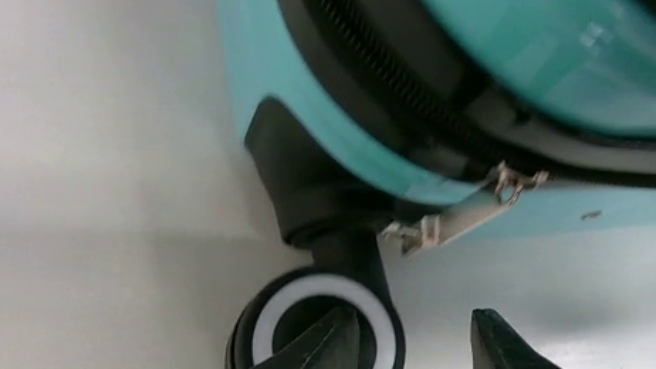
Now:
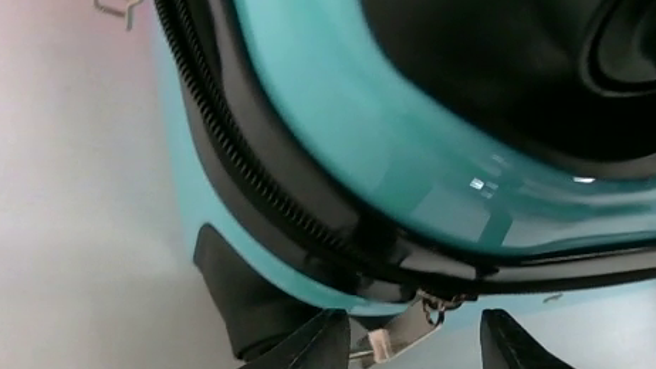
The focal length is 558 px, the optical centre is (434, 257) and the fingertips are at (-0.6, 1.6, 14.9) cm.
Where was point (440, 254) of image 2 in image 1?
[530, 123]
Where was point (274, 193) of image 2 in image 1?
[369, 47]
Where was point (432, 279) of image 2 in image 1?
[515, 152]
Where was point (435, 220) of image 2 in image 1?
[535, 81]
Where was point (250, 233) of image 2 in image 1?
[332, 97]
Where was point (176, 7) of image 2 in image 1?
out of view
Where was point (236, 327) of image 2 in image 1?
[286, 212]
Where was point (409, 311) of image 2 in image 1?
[477, 193]
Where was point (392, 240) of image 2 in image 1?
[486, 102]
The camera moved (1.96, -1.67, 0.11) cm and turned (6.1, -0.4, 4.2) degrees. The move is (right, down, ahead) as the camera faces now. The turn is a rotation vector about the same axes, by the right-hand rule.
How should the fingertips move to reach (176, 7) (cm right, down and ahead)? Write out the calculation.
Same point in image 1: out of view, so can't triangulate
Depth ≈ 13.2 cm
Right of the camera = (x - centre x) * depth / focal length = (176 - 434) * 13.2 / 558 = -6.1 cm
Down from the camera = (y - centre y) * depth / focal length = (7 - 257) * 13.2 / 558 = -5.9 cm
From the fingertips = (right, down, depth) - fingertips = (-6.1, -5.9, 13.2) - (-0.6, 1.6, 14.9) = (-5.5, -7.5, -1.7) cm
Would closing now pinch that exact spot? no
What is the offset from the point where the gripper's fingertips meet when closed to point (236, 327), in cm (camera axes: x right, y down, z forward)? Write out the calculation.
Same point in image 1: (286, 212)
Lens distortion: small
With the camera's turn undone = (286, 212) rotated by (-6.1, 0.4, -4.2) degrees = (290, 282)
Disparity in x = 290 - 236 = 54 px
Pixels from centre = 290 - 434 = -144 px
Depth = (focal length * move right - pixels from centre * move ahead) / disparity = (558 * 1.96 - (-144) * 0.11) / 54 = (1093.68 - (-15.84)) / 54 = 1109.52 / 54 = 20.5 cm
Right of the camera = (x - centre x) * depth / focal length = (236 - 434) * 20.5 / 558 = -7.3 cm
Down from the camera = (y - centre y) * depth / focal length = (327 - 257) * 20.5 / 558 = 2.6 cm
From the fingertips = (right, down, depth) - fingertips = (-7.3, 2.6, 20.5) - (-0.6, 1.6, 14.9) = (-6.7, 1.0, 5.6) cm
Would closing now pinch that exact spot? no
